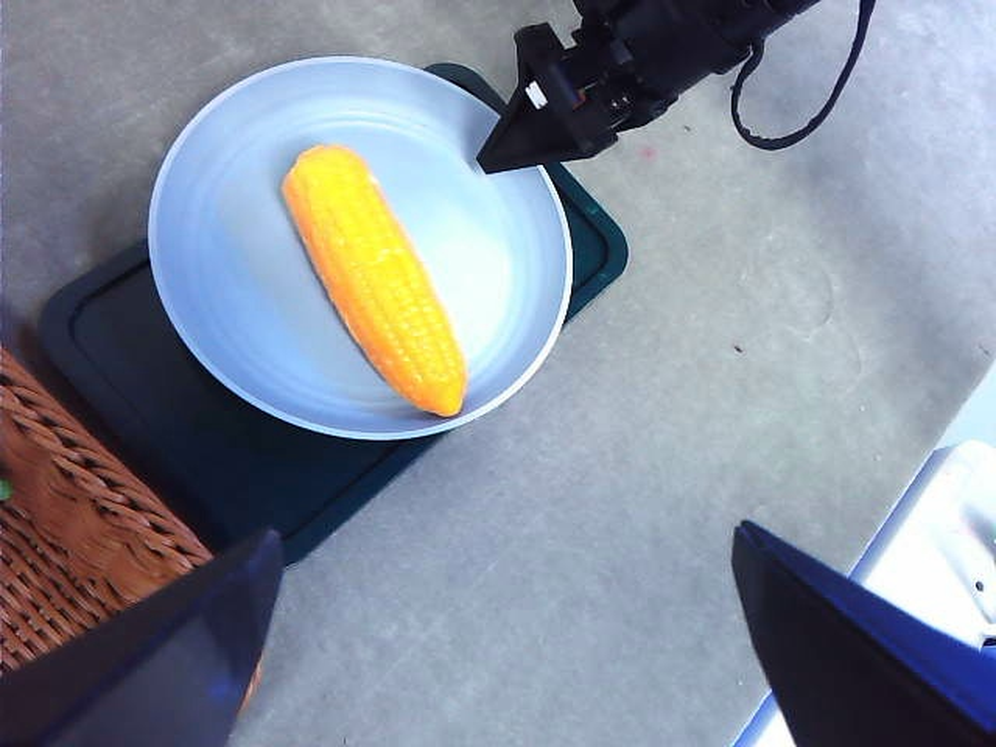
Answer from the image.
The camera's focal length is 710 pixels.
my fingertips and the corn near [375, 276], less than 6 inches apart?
no
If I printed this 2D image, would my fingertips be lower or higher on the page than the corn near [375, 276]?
lower
